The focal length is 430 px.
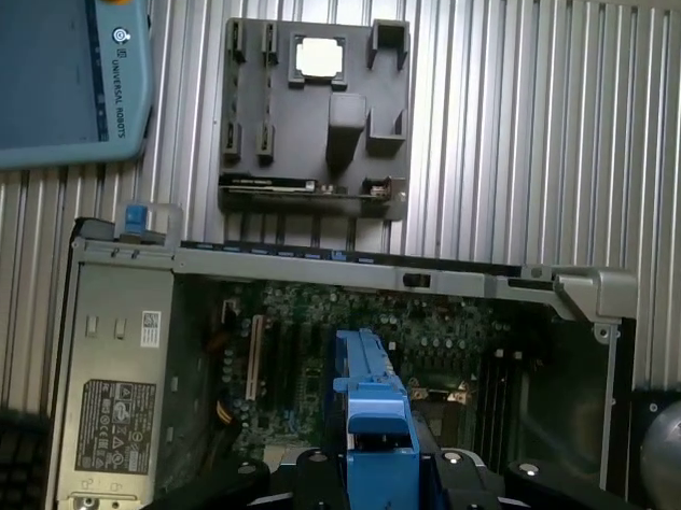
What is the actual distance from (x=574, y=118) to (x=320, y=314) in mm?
372

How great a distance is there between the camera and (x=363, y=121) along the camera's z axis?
334 millimetres

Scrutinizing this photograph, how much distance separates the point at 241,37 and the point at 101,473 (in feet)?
1.371

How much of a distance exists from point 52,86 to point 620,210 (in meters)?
0.636

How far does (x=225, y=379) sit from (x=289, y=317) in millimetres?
90

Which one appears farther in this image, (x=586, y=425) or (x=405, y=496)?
(x=586, y=425)

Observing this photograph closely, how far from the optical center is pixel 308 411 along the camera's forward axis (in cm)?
44.6

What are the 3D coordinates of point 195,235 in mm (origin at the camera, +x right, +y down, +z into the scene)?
(-157, -22, 459)

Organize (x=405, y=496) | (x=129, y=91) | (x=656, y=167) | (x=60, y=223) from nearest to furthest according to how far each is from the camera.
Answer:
(x=405, y=496), (x=129, y=91), (x=60, y=223), (x=656, y=167)

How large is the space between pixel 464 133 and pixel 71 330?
1.397 feet

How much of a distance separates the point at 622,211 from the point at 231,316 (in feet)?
1.487

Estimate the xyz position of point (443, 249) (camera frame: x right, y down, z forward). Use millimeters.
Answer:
(115, -7, 475)

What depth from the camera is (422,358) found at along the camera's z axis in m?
0.450

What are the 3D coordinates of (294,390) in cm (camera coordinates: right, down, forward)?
(-4.8, 14.3, 44.5)

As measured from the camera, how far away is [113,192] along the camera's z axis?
0.458 m

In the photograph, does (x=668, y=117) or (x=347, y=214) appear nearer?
(x=347, y=214)

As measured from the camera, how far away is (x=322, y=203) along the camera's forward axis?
0.461 meters

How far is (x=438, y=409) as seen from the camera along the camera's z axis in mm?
451

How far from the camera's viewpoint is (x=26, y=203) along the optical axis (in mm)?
459

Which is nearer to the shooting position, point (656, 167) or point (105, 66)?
point (105, 66)

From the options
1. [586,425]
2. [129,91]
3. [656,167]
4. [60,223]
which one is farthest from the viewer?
[656,167]

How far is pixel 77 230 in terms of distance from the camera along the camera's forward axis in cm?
29.6

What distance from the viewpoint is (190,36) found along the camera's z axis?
18.50 inches
